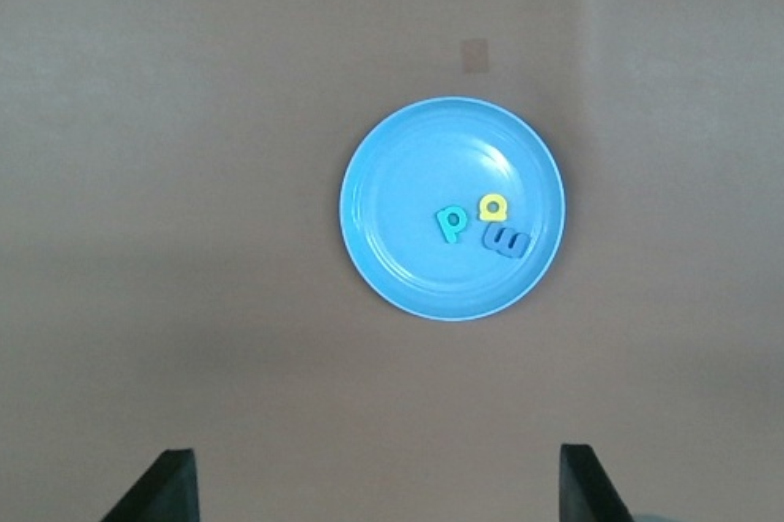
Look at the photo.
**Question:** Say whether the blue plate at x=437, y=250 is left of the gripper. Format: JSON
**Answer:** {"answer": false}

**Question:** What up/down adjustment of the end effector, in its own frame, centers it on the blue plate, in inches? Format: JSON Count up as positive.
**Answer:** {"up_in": 0.2}

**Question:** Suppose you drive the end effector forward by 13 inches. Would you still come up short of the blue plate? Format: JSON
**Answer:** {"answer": true}

